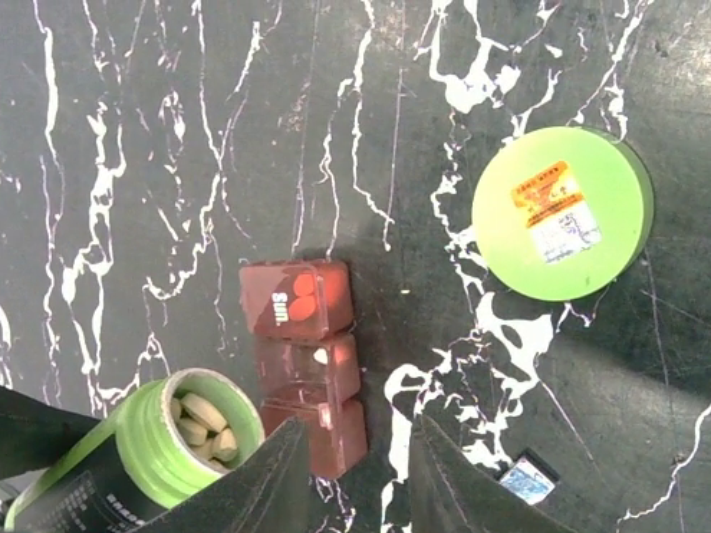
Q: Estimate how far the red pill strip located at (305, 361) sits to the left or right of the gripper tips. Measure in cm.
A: 2.0 cm to the left
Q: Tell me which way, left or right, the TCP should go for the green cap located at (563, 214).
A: Right
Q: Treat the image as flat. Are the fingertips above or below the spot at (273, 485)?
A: Above
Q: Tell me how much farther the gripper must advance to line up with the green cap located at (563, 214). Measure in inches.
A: 2.4 in
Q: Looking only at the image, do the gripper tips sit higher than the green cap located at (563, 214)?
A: No
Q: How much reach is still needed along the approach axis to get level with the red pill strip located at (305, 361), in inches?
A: 2.8 in
